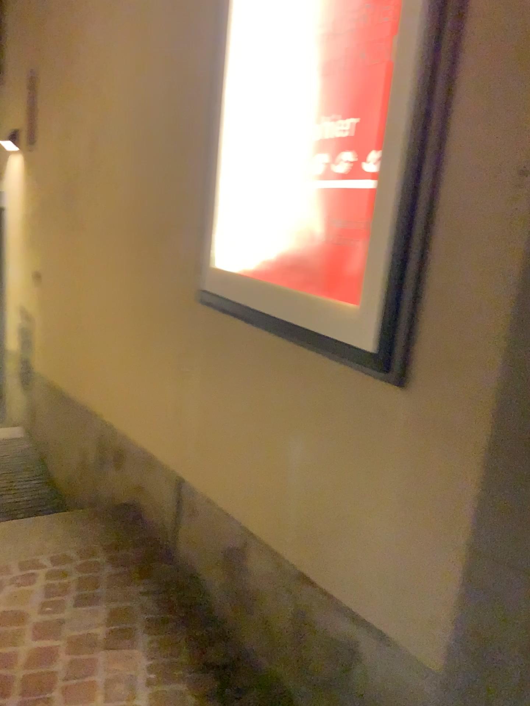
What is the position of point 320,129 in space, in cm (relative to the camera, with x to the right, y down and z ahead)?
(14, -56, 151)

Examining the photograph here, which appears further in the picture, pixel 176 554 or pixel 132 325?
pixel 132 325

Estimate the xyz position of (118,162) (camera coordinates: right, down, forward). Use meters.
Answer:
(-0.69, -0.87, 2.80)

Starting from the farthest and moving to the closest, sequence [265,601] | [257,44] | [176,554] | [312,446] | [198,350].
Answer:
[176,554] → [198,350] → [257,44] → [265,601] → [312,446]

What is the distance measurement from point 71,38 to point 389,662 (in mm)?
3638

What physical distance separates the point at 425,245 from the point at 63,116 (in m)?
3.34

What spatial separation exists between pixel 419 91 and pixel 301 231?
0.59 metres

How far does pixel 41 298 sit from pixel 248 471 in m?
3.27

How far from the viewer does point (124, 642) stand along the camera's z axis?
1.80 meters

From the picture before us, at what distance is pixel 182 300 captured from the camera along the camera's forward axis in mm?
2156

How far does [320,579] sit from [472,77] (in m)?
1.13

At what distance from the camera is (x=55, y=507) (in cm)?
404

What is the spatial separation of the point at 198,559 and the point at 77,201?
234cm

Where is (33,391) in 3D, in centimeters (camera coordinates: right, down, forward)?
(-185, 37, 470)

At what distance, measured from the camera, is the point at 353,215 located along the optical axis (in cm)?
139

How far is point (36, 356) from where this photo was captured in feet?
15.2

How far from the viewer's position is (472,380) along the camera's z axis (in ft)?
3.35

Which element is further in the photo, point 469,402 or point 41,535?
point 41,535

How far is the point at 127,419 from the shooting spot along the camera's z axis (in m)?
2.73

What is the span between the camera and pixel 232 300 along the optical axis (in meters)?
1.71

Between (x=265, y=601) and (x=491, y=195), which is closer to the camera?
(x=491, y=195)

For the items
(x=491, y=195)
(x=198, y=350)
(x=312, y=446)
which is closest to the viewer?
(x=491, y=195)

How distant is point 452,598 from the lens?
3.51 feet
